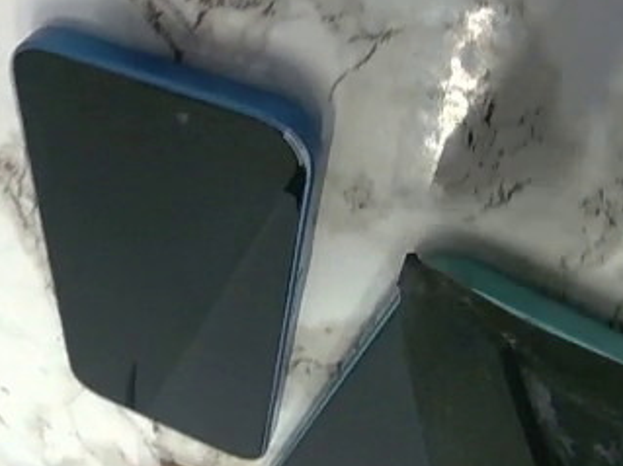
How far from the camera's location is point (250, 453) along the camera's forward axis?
0.246m

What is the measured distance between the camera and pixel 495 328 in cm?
11.1

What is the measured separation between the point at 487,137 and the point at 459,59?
0.017 metres

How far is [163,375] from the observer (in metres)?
0.231

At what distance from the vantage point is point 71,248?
203 millimetres

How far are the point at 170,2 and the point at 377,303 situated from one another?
3.41 inches

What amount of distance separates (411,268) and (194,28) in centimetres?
6.3

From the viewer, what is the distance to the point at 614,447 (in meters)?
0.076

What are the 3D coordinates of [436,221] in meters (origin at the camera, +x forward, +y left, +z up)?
(0.165, -0.026, 0.003)

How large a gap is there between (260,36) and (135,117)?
0.033 m

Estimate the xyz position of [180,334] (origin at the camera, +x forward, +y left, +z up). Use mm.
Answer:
(213, 37, -28)

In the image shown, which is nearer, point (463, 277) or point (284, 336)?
point (463, 277)

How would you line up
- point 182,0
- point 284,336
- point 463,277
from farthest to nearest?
point 284,336, point 463,277, point 182,0

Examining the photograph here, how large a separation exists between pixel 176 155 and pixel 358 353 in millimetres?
70

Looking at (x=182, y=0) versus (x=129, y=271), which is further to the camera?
(x=129, y=271)

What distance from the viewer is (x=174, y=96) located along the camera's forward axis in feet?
0.493

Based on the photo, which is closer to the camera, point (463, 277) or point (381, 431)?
point (463, 277)

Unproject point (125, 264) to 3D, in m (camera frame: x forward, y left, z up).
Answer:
(0.200, 0.049, -0.008)

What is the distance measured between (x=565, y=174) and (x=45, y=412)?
0.235 metres

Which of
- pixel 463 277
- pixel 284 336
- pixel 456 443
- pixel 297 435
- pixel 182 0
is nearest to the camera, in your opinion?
pixel 456 443

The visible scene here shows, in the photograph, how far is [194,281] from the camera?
0.194 m

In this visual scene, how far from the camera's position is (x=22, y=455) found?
34.7 centimetres

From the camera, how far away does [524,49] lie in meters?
0.132
